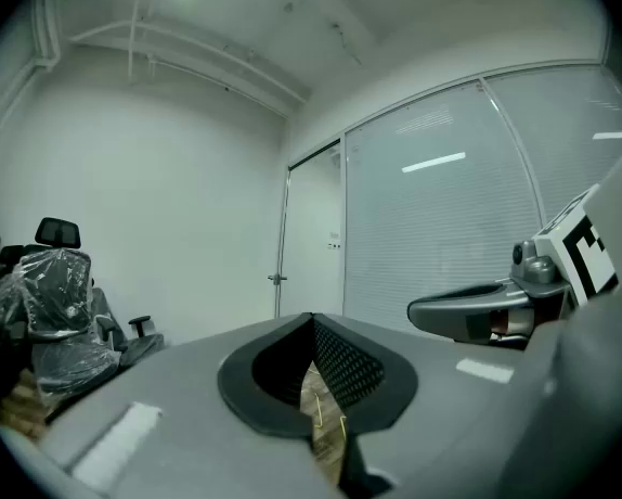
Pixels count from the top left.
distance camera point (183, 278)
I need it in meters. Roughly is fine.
1.26
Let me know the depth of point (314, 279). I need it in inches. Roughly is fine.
55
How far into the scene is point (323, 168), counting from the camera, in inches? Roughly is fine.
56
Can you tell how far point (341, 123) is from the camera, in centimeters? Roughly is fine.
123
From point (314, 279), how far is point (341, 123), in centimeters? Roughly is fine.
143
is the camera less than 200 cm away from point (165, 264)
Yes
